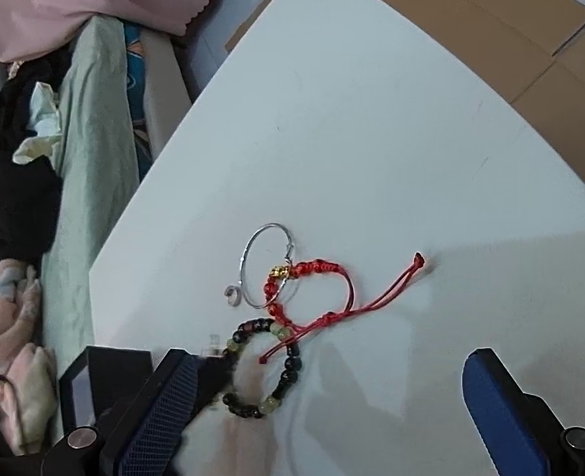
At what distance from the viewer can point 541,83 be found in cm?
53.1

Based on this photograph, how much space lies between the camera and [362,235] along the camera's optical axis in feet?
0.628

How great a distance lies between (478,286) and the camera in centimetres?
14.4

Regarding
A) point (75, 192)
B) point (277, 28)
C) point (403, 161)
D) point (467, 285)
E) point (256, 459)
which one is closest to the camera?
point (467, 285)

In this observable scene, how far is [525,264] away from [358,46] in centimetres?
15.5

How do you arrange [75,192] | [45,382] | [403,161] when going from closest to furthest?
[403,161], [45,382], [75,192]

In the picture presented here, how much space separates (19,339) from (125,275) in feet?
1.314

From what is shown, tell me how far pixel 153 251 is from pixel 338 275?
213 mm

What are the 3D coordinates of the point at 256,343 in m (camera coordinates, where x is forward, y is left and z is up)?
(0.231, 0.021, -0.061)

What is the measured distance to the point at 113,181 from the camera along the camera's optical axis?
2.172ft

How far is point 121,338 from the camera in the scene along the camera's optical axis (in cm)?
37.3

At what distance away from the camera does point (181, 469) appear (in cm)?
26.4

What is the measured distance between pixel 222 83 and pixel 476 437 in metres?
0.311

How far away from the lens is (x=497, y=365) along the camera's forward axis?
9.3cm

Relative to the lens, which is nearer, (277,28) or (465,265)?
(465,265)

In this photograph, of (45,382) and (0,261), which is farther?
(0,261)

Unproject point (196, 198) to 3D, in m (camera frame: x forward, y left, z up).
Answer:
(0.313, 0.075, 0.031)

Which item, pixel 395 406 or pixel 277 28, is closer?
pixel 395 406

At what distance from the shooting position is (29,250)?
2.322ft

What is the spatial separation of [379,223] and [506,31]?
0.638m

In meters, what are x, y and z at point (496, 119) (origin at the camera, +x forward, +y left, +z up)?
(0.149, -0.083, 0.050)

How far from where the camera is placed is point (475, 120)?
15.6cm

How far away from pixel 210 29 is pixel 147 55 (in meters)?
0.361
